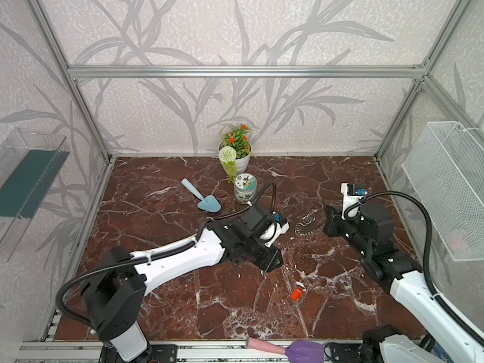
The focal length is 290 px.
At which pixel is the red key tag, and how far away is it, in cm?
(298, 292), 86.8 cm
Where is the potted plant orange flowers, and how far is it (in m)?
(234, 151), 1.044 m
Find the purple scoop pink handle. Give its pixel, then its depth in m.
(308, 356), 0.751 m
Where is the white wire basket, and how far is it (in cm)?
(469, 217), 79.1 cm
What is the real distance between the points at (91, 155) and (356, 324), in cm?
112.3
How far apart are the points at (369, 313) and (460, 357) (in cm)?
41.0
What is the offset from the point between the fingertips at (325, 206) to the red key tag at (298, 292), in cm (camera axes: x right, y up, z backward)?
-6.3, -26.4, -5.2
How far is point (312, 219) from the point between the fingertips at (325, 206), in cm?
5.4
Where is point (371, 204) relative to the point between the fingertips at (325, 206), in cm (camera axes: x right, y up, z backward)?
4.4, 2.1, 18.1
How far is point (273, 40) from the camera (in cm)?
91.6
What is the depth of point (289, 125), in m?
1.19
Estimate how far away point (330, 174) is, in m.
1.18
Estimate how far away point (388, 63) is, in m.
0.97
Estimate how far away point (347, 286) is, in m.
0.88
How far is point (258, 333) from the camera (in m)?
0.80
